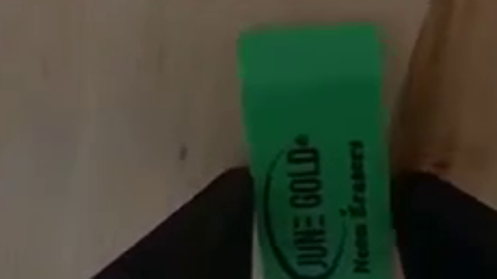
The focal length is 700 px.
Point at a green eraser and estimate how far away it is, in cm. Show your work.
Location: (310, 68)
Edges: (255, 182), (387, 176)
Apparent size = √((387 - 255)² + (182 - 176)²) = 132 px
Real size ≈ 1.9 cm
Depth = focal length · real size / apparent size = 700 · 1.9 / 132 = 10.1 cm
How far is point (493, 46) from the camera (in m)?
0.099
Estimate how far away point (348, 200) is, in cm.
10.2
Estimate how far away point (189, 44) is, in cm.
10.0
